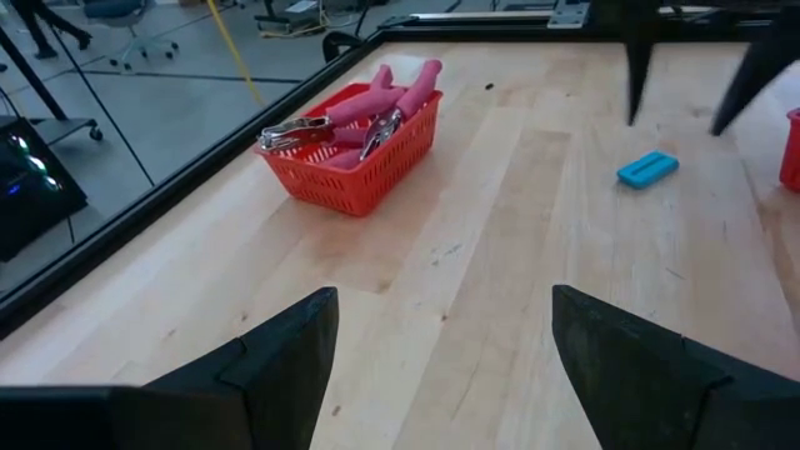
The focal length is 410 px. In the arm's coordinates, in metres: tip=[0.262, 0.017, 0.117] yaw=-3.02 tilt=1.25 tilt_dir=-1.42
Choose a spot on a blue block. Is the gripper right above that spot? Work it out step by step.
Blue block: pixel (645, 170)
Where the gripper would land: below the image
Gap right in the image ≈ 0.178 m
Gap up in the image ≈ 0.214 m
Image right, in the arm's axes = (cos(yaw), sin(yaw)) = (cos(-3.02), sin(-3.02)) = (-0.993, -0.121)
Image up, in the arm's axes = (-sin(yaw), cos(yaw)) = (0.121, -0.993)
Move = gap right * image right + gap up * image up = 0.178 * (-0.993, -0.121) + 0.214 * (0.121, -0.993) = (-0.151, -0.234) m
Goal = tip + move = (0.262, 0.017) + (-0.151, -0.234) = (0.111, -0.217) m
Distance to move = sqrt((-0.151)^2 + (-0.234)^2) = 0.278 m
Lined up (within 0.02 m)? 0.278 >= 0.02, so no
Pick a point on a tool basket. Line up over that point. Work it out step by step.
Tool basket: pixel (348, 191)
Where the gripper would land: below the image
Gap right in the image ≈ -0.063 m
Gap up in the image ≈ 0.198 m
Image right, in the arm's axes = (cos(yaw), sin(yaw)) = (cos(-3.02), sin(-3.02)) = (-0.993, -0.121)
Image up, in the arm's axes = (-sin(yaw), cos(yaw)) = (0.121, -0.993)
Move = gap right * image right + gap up * image up = -0.063 * (-0.993, -0.121) + 0.198 * (0.121, -0.993) = (0.087, -0.189) m
Goal = tip + move = (0.262, 0.017) + (0.087, -0.189) = (0.349, -0.172) m
Distance to move = sqrt(0.087^2 + (-0.189)^2) = 0.208 m
Lined up already (within 0.02 m)? 0.208 >= 0.02, so no
